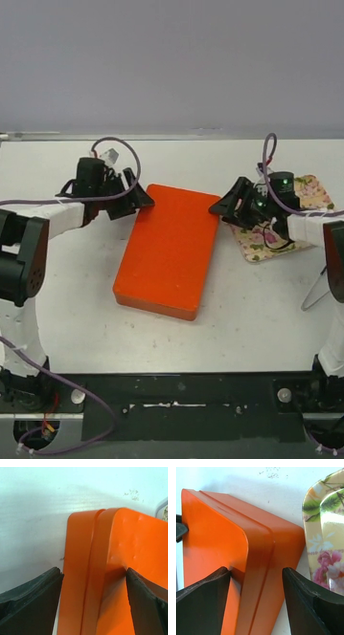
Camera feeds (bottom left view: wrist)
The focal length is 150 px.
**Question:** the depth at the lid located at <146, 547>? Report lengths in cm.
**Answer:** 15.7 cm, roughly.

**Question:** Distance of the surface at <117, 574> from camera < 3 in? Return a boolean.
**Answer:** False

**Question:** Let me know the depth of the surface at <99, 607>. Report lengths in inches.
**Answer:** It's 5.2 in away.

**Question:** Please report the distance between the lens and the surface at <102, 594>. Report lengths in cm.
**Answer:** It's roughly 13.1 cm from the lens.

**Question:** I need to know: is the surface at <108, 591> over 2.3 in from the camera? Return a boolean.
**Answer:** True

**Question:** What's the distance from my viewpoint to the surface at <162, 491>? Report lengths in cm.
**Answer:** It's 29.6 cm away.

